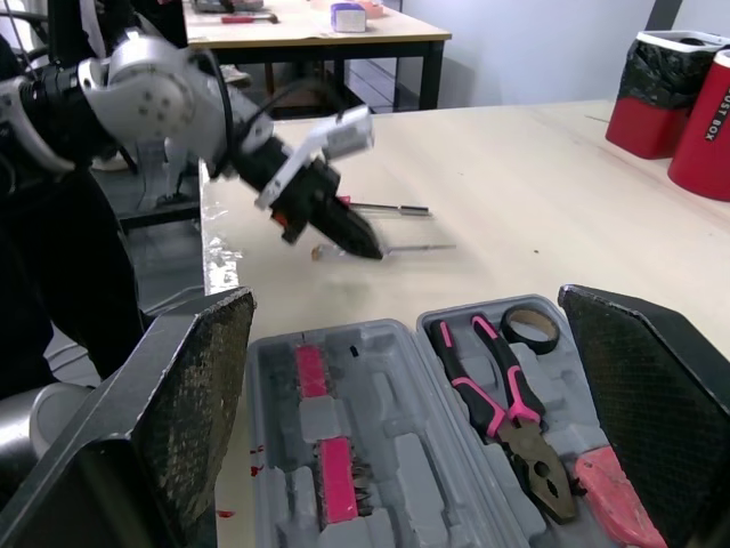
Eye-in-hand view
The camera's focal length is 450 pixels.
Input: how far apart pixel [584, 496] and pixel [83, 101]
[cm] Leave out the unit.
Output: 40.6
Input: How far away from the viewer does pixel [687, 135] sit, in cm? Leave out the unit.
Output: 52.9
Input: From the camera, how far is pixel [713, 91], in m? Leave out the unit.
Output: 0.496
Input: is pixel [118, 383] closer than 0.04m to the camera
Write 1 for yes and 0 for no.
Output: 0
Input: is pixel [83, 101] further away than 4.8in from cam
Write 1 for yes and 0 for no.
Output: 1
